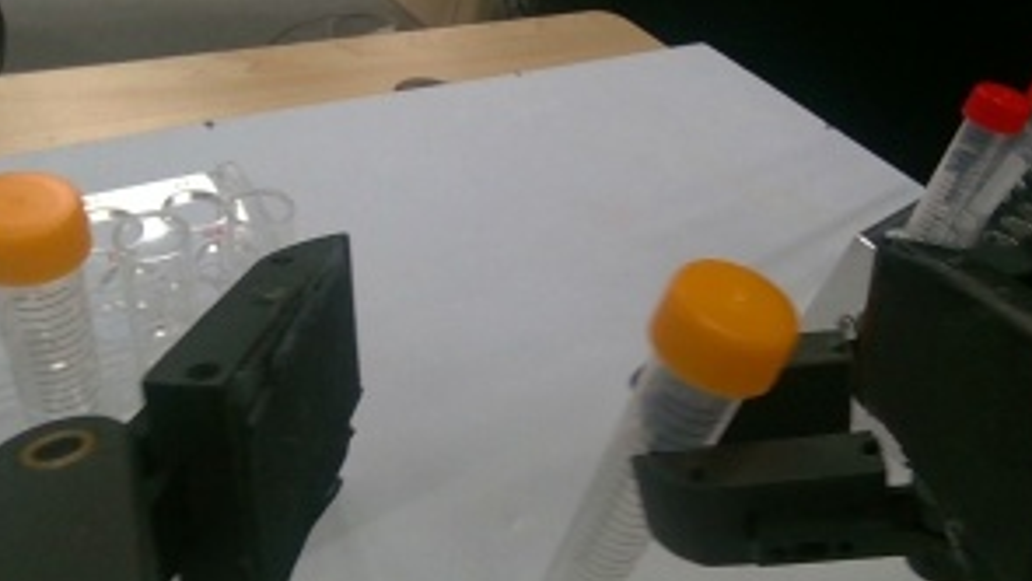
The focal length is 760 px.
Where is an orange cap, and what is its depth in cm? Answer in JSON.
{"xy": [19, 222], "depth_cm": 13.2}
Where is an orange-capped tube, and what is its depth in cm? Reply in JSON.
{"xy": [725, 323], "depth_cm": 11.0}
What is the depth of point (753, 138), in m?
0.50
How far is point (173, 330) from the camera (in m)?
0.18
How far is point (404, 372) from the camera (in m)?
0.29
